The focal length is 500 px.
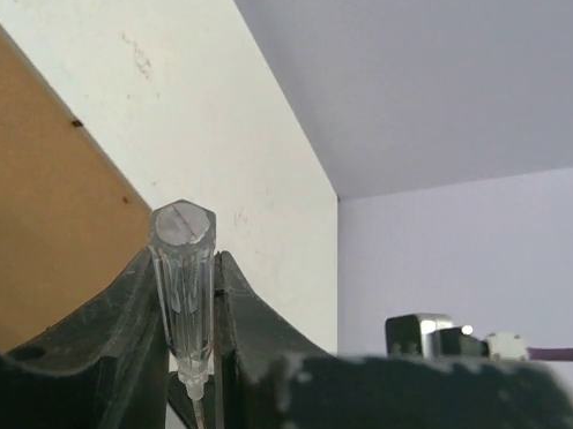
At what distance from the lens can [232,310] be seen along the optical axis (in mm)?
95

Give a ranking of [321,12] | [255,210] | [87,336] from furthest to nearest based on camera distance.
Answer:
[321,12], [255,210], [87,336]

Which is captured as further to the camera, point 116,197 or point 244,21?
point 244,21

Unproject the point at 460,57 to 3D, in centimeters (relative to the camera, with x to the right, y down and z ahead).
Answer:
(20.7, -19.2, 64.1)

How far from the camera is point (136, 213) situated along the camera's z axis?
11.34 inches

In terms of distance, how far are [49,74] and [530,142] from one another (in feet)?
2.250

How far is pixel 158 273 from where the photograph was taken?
97 mm

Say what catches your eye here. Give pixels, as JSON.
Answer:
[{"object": "clear-handled screwdriver", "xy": [183, 277]}]

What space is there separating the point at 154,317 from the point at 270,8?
0.564m

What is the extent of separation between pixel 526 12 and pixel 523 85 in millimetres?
112

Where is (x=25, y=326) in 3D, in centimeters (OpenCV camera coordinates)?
(-11.2, 4.9, 20.1)

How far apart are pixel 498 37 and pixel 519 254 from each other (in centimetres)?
31.0

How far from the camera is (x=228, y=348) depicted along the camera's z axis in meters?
0.076

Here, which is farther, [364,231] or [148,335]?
[364,231]

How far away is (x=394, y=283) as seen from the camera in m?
0.805

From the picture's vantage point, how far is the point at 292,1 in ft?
1.920

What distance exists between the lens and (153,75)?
364mm

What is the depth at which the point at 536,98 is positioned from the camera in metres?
0.689
